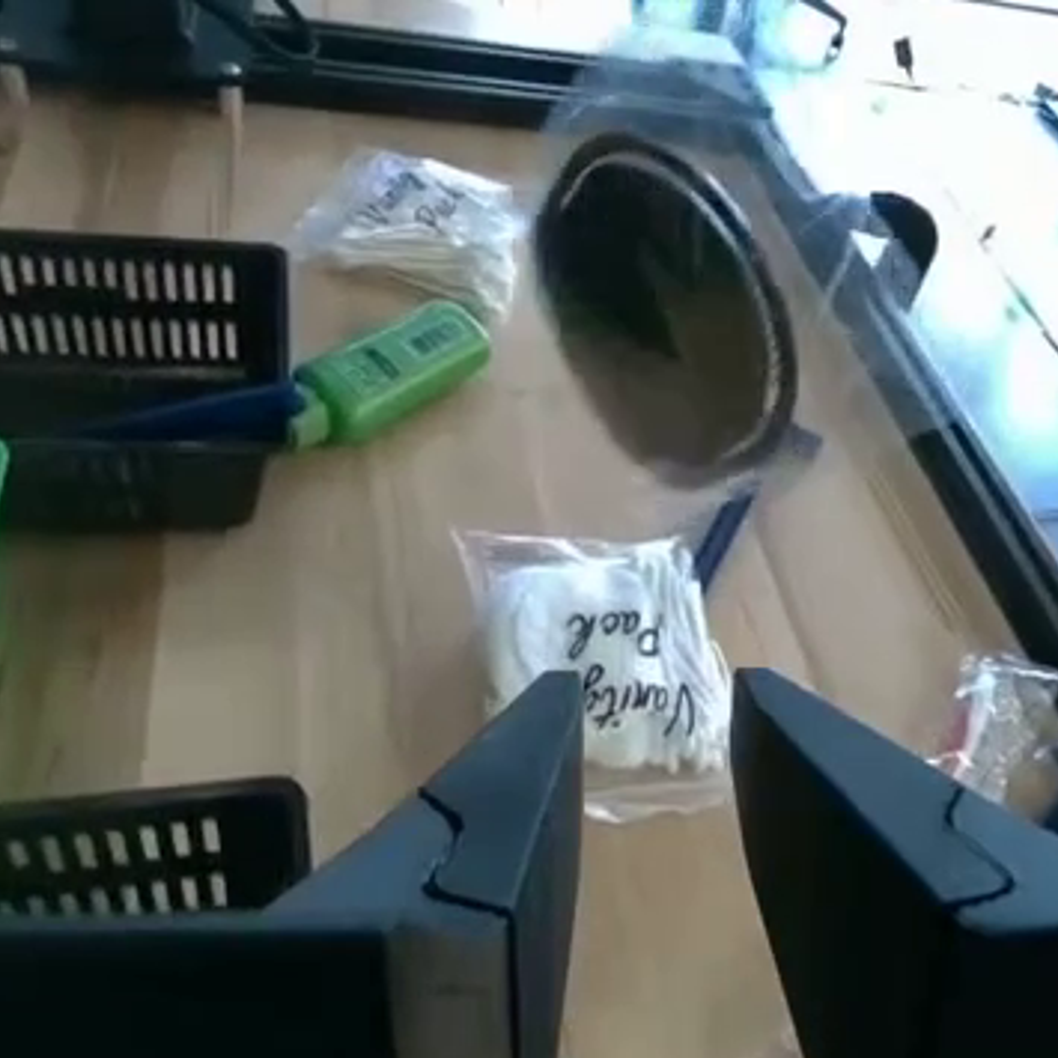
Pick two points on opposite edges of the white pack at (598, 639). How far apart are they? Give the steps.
Actual size ≈ 9.7 cm
Opposite edges: (580, 540), (633, 821)
Apparent size = sqrt((633 - 580)^2 + (821 - 540)^2) = 286 px
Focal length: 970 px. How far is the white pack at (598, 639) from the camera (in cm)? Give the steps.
Depth = focal length * actual size / apparent size = 970 * 9.7 / 286 = 32.9 cm
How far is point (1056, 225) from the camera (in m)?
2.621
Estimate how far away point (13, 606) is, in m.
0.304
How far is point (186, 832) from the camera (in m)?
0.228
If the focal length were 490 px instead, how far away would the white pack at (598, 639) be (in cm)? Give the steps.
Depth = focal length * actual size / apparent size = 490 * 9.7 / 286 = 16.6 cm
